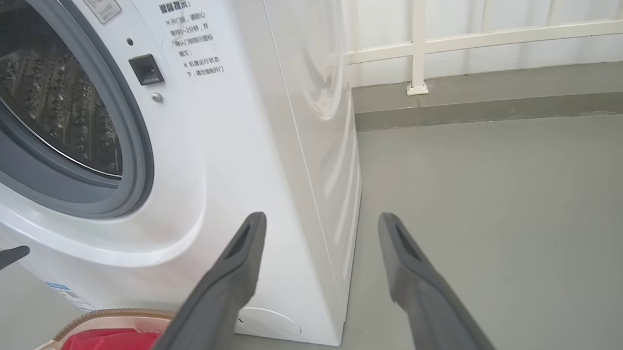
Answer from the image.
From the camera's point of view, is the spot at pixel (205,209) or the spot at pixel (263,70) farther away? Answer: the spot at pixel (205,209)
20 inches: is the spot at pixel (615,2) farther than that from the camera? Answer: yep
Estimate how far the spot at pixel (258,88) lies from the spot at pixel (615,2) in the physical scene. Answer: about 42 inches
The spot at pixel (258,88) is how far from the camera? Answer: about 7 inches
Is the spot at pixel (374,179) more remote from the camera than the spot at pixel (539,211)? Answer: yep
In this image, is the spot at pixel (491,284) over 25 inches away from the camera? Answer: nope
